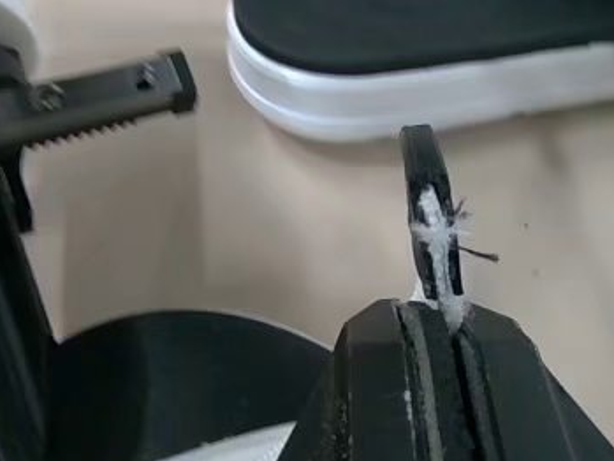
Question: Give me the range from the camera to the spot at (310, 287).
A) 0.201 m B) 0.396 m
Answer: A

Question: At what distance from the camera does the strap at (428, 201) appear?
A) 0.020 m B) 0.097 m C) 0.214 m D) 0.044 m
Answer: B

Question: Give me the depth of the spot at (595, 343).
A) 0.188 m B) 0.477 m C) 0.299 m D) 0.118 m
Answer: A

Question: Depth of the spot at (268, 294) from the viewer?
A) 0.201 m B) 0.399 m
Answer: A

